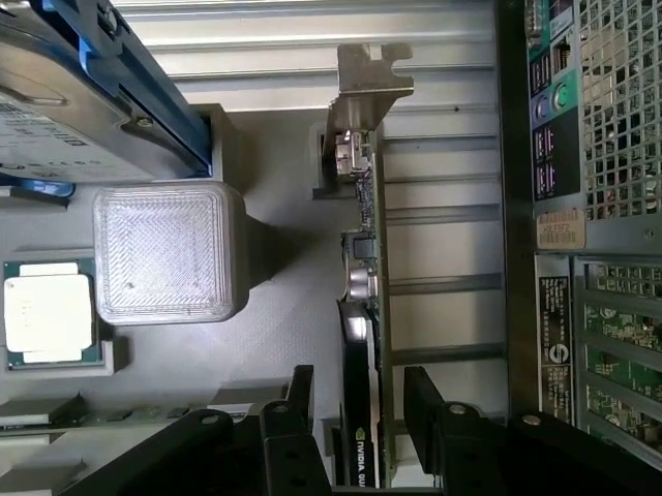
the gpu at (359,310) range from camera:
15.2 centimetres
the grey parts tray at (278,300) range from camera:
21.9 centimetres
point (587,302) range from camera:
19.9 centimetres
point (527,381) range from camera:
21.1 centimetres
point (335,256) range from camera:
22.1 centimetres
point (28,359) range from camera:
20.0 centimetres
